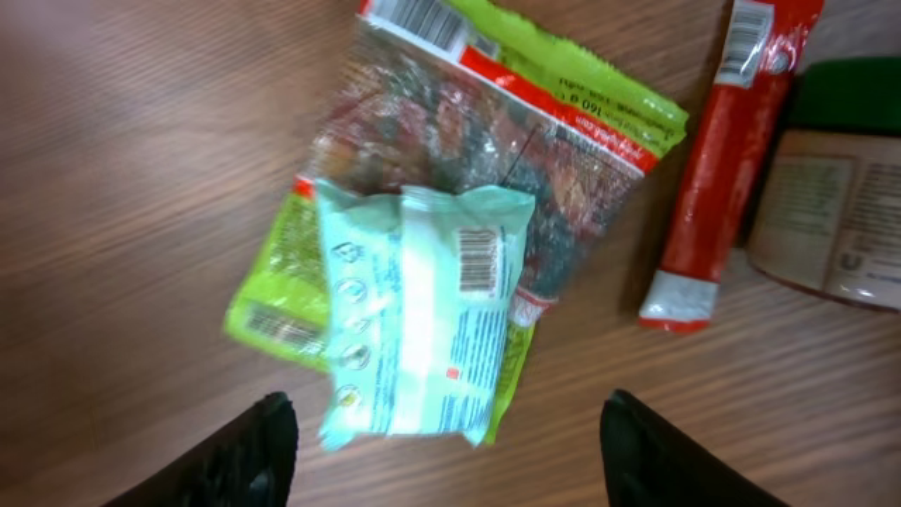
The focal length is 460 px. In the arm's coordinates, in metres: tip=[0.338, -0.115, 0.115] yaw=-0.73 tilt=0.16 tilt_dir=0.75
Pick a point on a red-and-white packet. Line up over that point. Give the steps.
Red-and-white packet: at (770, 23)
Spot straight below the gripper: (446, 283)
Gap right in the image ≈ 0.130 m
Gap up in the image ≈ 0.098 m
Image right, in the arm's axes = (cos(yaw), sin(yaw)) = (cos(-0.73), sin(-0.73)) = (0.745, -0.667)
Image up, in the arm's axes = (-sin(yaw), cos(yaw)) = (0.667, 0.745)
Move = gap right · image right + gap up · image up = 0.130 · (0.745, -0.667) + 0.098 · (0.667, 0.745) = (0.162, -0.014) m
Goal = tip + move = (0.338, -0.115) + (0.162, -0.014) = (0.500, -0.129) m
Distance to move = √(0.162² + (-0.014)²) = 0.163 m
Already lined up (within 0.02 m)? 0.163 ≥ 0.02, so no
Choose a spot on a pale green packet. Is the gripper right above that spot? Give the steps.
Pale green packet: at (276, 317)
Spot straight below the gripper: (446, 283)
Gap right in the image ≈ -0.079 m
Gap up in the image ≈ -0.030 m
Image right, in the arm's axes = (cos(yaw), sin(yaw)) = (cos(-0.73), sin(-0.73)) = (0.745, -0.667)
Image up, in the arm's axes = (-sin(yaw), cos(yaw)) = (0.667, 0.745)
Move = gap right · image right + gap up · image up = -0.079 · (0.745, -0.667) + (-0.030) · (0.667, 0.745) = (-0.079, 0.030) m
Goal = tip + move = (0.338, -0.115) + (-0.079, 0.030) = (0.259, -0.085) m
Distance to move = √((-0.079)² + 0.030²) = 0.085 m
Lined up (within 0.02 m)? 0.085 ≥ 0.02, so no
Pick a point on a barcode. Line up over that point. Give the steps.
Barcode: at (742, 33)
Spot straight below the gripper: (446, 283)
Gap right in the image ≈ 0.119 m
Gap up in the image ≈ 0.094 m
Image right, in the arm's axes = (cos(yaw), sin(yaw)) = (cos(-0.73), sin(-0.73)) = (0.745, -0.667)
Image up, in the arm's axes = (-sin(yaw), cos(yaw)) = (0.667, 0.745)
Move = gap right · image right + gap up · image up = 0.119 · (0.745, -0.667) + 0.094 · (0.667, 0.745) = (0.151, -0.009) m
Goal = tip + move = (0.338, -0.115) + (0.151, -0.009) = (0.489, -0.124) m
Distance to move = √(0.151² + (-0.009)²) = 0.151 m
Already lined up (within 0.02 m)? 0.151 ≥ 0.02, so no
